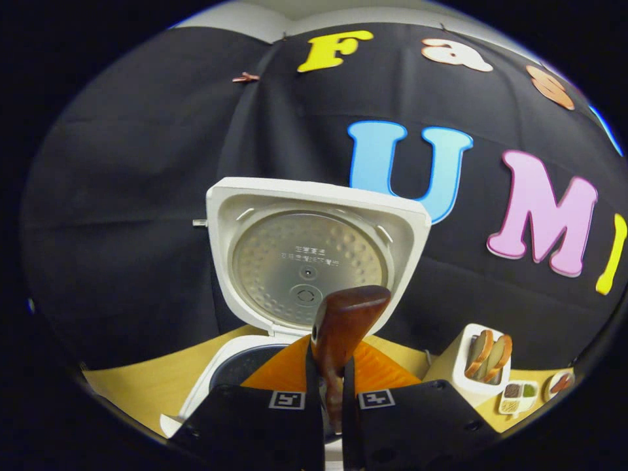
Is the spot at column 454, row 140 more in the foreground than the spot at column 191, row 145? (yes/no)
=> yes
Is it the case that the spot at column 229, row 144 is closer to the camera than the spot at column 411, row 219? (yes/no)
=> no
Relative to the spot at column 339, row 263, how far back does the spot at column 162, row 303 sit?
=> 475 millimetres
